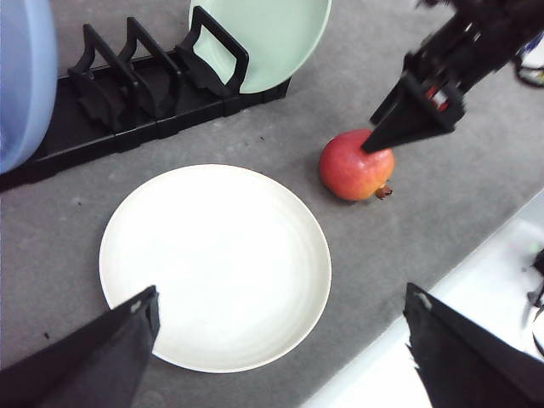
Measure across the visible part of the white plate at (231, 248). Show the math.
Real span ≈ 20.2 cm
Edges: (141, 186), (293, 347)
Span in the image = √((293 − 141)² + (347 − 186)²) = 221 px
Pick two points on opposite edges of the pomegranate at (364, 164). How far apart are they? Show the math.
Real span ≈ 8.2 cm
Edges: (319, 164), (393, 164)
Span in the image = 393 − 319 = 74 px
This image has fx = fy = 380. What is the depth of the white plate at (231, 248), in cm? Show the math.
Depth = focal length × real span ÷ span in the image = 380 × 20.2 ÷ 221 = 34.7 cm
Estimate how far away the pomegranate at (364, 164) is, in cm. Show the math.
Depth = focal length × real span ÷ span in the image = 380 × 8.2 ÷ 74 = 42.1 cm
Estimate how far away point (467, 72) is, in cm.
33.4
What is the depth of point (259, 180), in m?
0.41
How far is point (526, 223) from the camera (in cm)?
51.1
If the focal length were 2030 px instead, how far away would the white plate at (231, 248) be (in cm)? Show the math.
Depth = focal length × real span ÷ span in the image = 2030 × 20.2 ÷ 221 = 185.5 cm
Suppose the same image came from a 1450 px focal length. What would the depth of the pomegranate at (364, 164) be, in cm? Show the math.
Depth = focal length × real span ÷ span in the image = 1450 × 8.2 ÷ 74 = 160.7 cm
